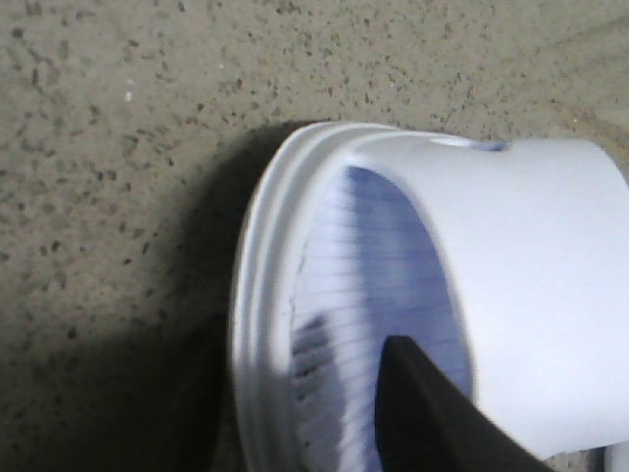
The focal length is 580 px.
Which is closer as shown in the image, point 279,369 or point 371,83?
point 279,369

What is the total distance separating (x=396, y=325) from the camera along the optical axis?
0.133 metres

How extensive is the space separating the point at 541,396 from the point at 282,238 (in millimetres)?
73

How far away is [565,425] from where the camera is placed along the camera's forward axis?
0.142 metres

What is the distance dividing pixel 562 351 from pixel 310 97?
93mm

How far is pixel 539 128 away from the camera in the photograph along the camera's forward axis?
276 millimetres

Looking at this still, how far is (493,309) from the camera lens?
0.132 meters

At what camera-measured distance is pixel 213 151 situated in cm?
13.8

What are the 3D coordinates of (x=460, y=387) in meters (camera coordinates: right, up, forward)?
(0.032, -0.032, 0.127)

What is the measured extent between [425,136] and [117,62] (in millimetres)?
82

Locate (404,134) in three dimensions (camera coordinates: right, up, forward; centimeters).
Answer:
(2.4, 2.7, 15.3)

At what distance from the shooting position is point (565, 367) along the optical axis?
5.55 inches

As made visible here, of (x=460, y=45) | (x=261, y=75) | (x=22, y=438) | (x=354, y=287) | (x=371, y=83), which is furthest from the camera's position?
(x=460, y=45)

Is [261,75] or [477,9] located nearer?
[261,75]

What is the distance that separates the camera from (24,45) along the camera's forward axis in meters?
0.109

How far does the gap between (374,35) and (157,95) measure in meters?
0.090

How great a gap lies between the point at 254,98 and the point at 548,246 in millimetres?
84

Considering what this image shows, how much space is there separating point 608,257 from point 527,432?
0.180ft

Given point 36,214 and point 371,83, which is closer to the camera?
point 36,214

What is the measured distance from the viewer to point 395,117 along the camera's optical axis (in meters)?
0.193

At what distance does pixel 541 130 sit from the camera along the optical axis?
0.910 ft

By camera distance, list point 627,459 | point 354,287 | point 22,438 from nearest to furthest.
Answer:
point 22,438 < point 354,287 < point 627,459

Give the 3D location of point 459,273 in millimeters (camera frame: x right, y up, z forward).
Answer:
(32, -8, 129)
